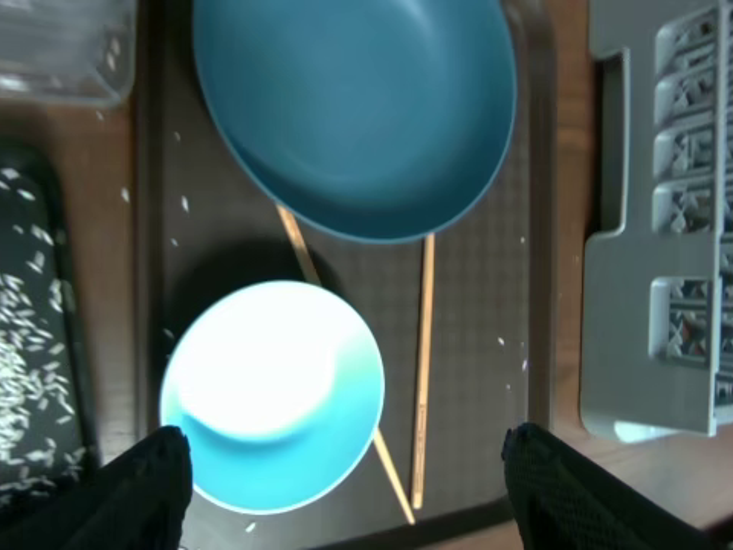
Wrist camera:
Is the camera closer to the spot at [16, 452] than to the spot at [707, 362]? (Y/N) Y
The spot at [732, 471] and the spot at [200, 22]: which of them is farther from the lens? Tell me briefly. Probably the spot at [732, 471].
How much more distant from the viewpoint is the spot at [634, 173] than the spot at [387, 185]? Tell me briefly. About 2.6 inches.
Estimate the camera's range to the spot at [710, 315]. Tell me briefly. It's roughly 13.6 inches from the lens.
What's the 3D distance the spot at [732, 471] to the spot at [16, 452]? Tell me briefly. I get 25.6 inches.
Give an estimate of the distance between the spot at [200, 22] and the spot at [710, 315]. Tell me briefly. Just about 14.4 inches.
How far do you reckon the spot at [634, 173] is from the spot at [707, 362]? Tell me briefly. I get 5.8 inches.
